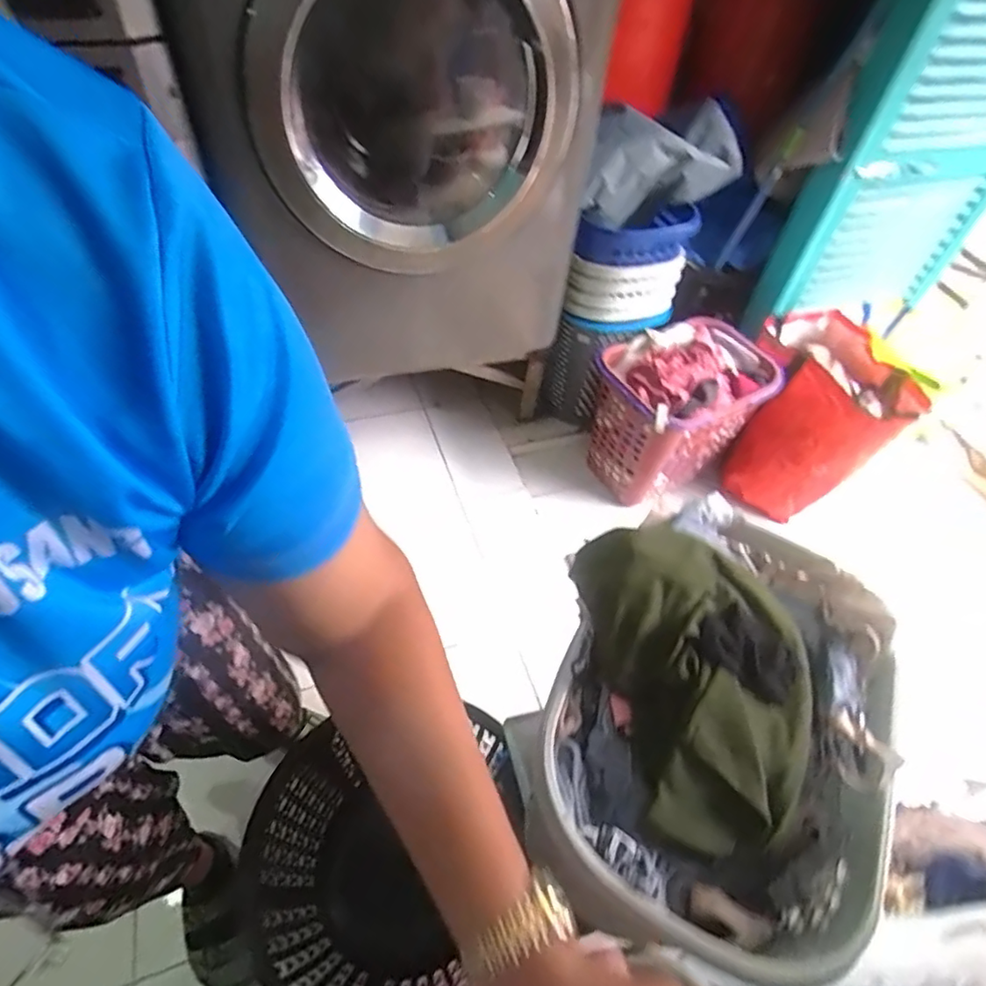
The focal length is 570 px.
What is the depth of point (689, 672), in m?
0.521
